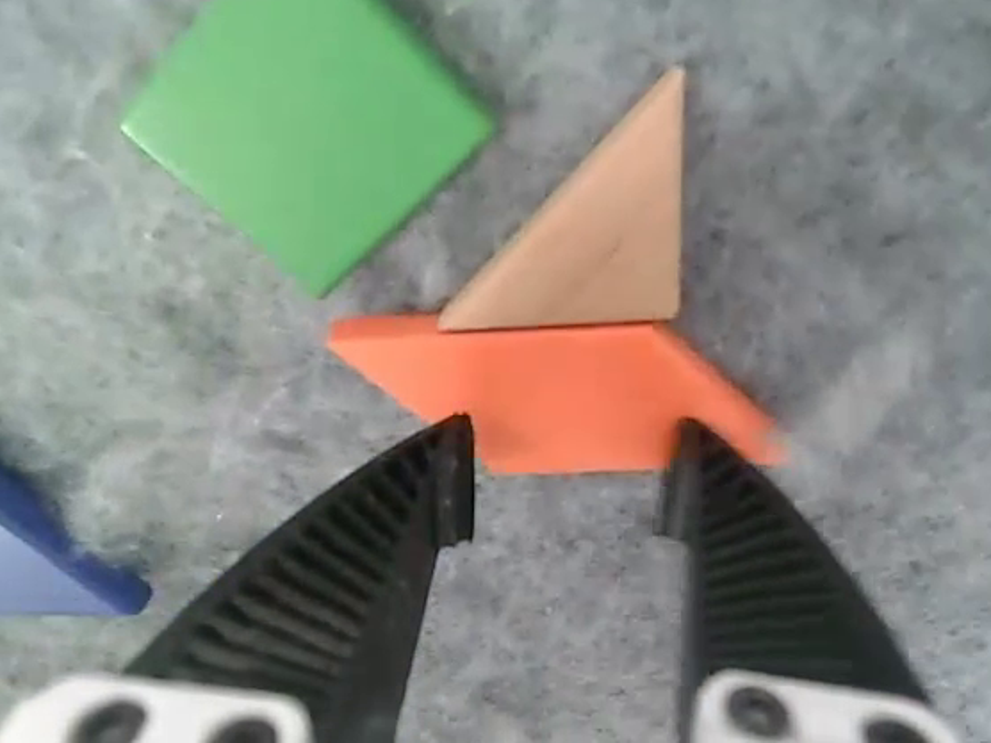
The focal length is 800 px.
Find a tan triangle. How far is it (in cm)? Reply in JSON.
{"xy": [590, 253], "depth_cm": 12.1}
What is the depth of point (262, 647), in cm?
8.3
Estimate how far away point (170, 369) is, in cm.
13.8
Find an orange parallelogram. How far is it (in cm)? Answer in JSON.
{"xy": [555, 380], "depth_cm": 13.0}
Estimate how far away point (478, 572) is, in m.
0.155
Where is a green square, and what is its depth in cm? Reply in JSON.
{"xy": [305, 102], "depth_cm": 11.2}
